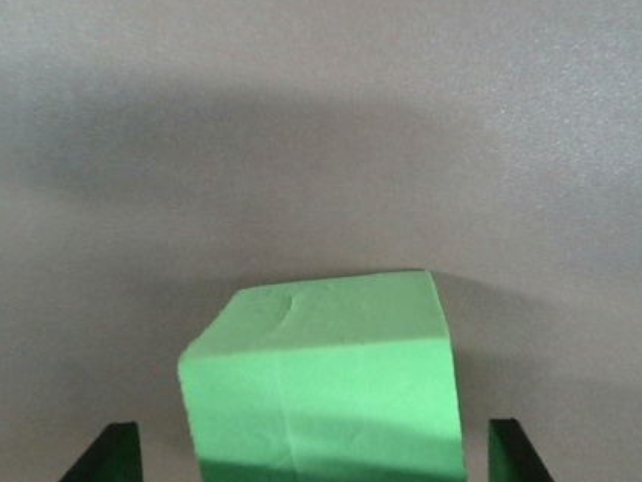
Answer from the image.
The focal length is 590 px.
Give me the in-plane correction for aiming the gripper at the green block. Tell me briefly.
The offset is 0.3 cm right and 2.7 cm up.
